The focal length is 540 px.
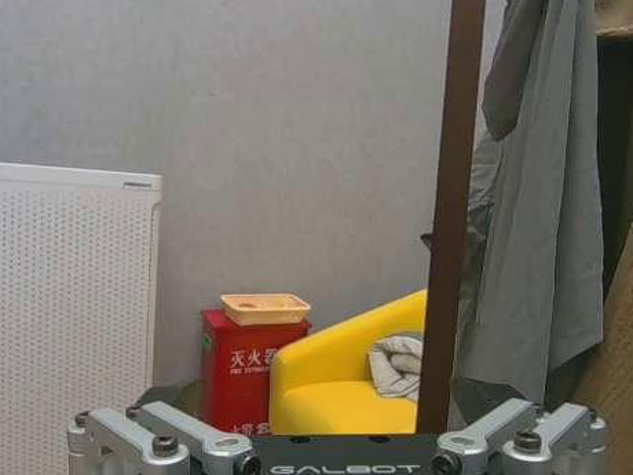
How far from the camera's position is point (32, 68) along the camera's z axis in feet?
4.50

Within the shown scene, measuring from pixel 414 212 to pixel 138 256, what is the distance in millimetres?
1032

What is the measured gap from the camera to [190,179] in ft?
5.14

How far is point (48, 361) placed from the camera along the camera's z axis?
1126 mm

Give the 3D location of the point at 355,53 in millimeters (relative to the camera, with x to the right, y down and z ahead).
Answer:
(125, -587, 1765)

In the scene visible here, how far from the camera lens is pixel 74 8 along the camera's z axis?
140.2 centimetres

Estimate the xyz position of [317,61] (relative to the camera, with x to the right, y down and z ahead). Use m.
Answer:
(0.002, -0.545, 1.711)

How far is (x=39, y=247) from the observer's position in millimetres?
1102

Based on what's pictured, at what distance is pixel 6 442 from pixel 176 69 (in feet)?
3.38

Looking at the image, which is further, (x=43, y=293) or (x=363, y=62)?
(x=363, y=62)

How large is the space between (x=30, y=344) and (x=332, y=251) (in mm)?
955

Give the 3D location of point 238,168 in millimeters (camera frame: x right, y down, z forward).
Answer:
(-232, -204, 1626)

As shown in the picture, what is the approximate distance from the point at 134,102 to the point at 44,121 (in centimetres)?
23.4

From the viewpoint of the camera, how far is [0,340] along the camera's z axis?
1080 mm

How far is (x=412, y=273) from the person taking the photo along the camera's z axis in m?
1.92

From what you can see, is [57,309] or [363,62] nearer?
[57,309]

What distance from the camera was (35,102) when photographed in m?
1.38

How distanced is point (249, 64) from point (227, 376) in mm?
901

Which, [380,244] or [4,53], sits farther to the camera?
[380,244]

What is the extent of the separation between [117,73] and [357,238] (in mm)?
880

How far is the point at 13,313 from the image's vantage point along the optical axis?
1.09m
